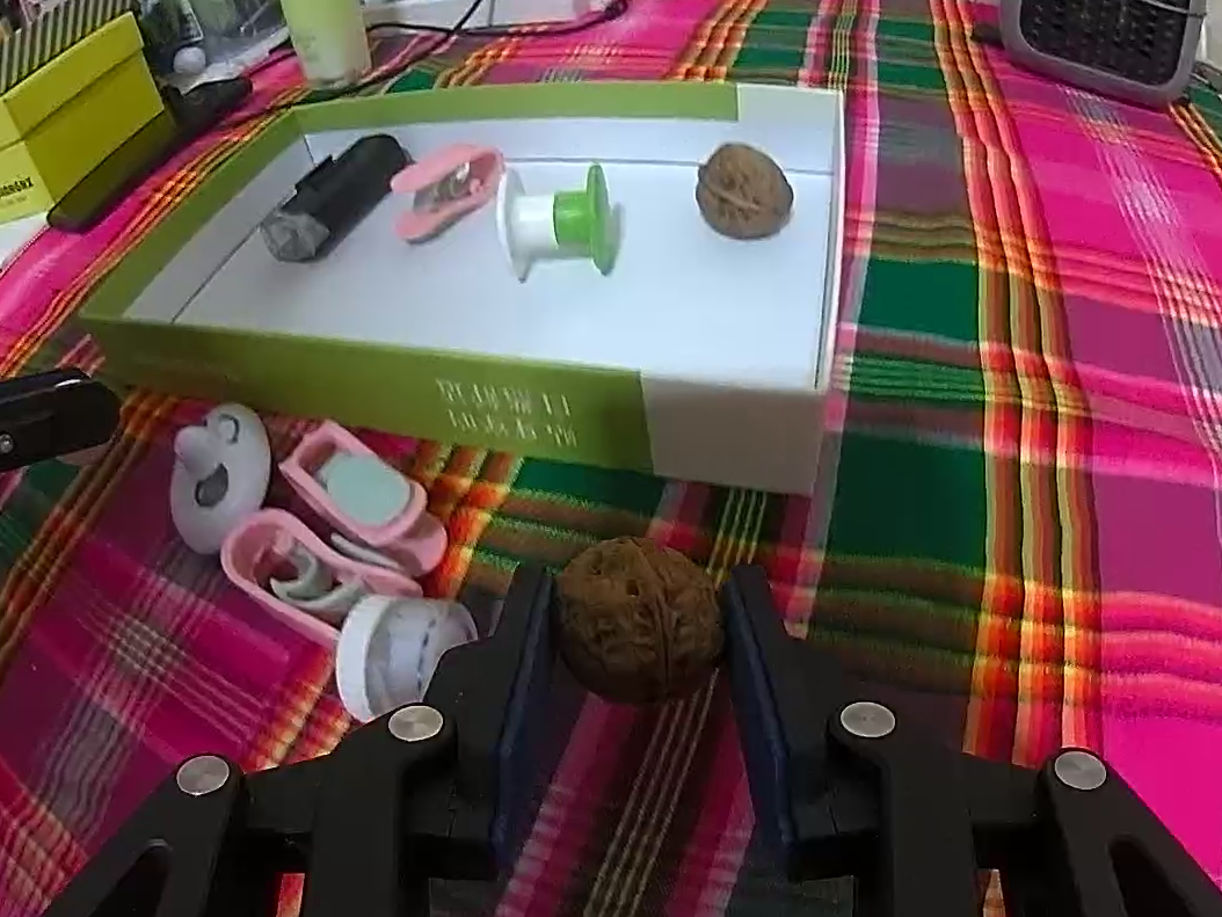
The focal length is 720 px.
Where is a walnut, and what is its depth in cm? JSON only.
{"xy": [639, 637], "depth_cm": 10.6}
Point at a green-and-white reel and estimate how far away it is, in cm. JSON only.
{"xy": [554, 225], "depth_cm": 20.9}
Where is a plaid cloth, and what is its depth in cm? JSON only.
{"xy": [1158, 441], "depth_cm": 15.6}
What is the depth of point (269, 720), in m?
0.135
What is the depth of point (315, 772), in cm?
7.1
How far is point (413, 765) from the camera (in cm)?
6.9
